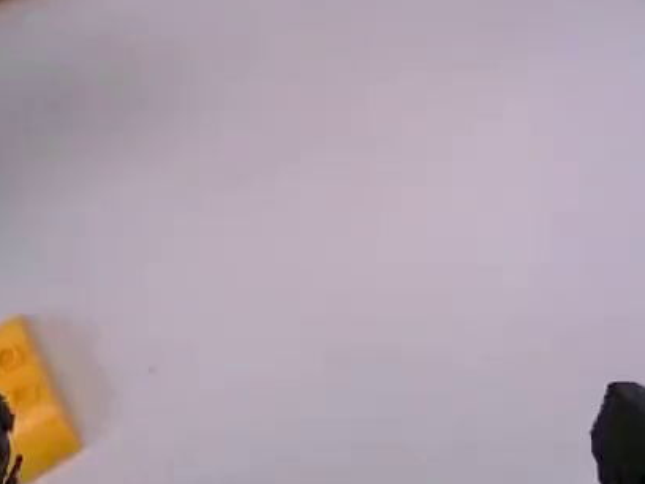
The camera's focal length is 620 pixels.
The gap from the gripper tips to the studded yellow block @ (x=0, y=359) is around 18.7 cm.
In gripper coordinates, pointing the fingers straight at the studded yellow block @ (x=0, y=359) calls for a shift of 11.7 cm to the left and 8.8 cm down.
